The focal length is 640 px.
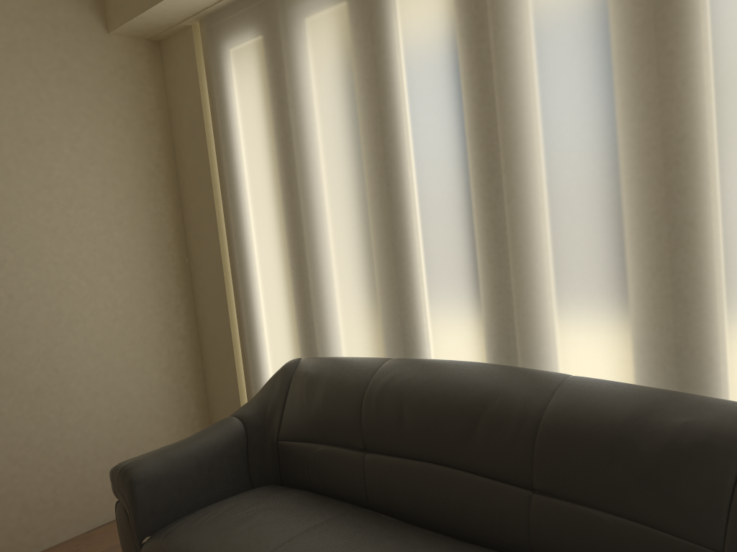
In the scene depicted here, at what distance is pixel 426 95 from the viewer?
96.2 inches

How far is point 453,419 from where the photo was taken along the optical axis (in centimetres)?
206

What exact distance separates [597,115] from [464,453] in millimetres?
1150

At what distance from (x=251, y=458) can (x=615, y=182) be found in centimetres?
179

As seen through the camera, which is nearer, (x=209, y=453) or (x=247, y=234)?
(x=209, y=453)

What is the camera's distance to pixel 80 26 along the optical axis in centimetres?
334

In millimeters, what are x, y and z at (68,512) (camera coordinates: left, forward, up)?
(1534, 3259, -1207)

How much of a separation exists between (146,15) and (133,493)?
2.31 metres

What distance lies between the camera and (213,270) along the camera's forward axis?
3.62 m

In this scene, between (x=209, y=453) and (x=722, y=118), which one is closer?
(x=722, y=118)

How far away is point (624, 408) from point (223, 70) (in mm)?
2530

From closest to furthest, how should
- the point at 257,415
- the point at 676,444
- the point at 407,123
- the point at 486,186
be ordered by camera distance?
the point at 676,444 < the point at 486,186 < the point at 407,123 < the point at 257,415

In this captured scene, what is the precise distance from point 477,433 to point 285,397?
102cm

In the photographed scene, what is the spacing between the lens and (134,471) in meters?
2.37

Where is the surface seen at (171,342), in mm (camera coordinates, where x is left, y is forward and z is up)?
(1141, 3700, -386)

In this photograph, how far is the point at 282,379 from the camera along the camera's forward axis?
2.80m

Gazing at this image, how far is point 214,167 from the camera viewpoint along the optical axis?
139 inches

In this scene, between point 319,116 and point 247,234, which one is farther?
point 247,234

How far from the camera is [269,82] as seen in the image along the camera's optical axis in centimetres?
304

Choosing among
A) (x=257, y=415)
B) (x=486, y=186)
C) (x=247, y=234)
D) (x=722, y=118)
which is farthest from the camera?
(x=247, y=234)

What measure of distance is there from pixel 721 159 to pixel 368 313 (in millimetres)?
1505

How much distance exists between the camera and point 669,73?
186 cm

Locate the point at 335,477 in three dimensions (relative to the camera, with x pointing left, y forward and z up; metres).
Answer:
(0.12, 2.42, -0.76)
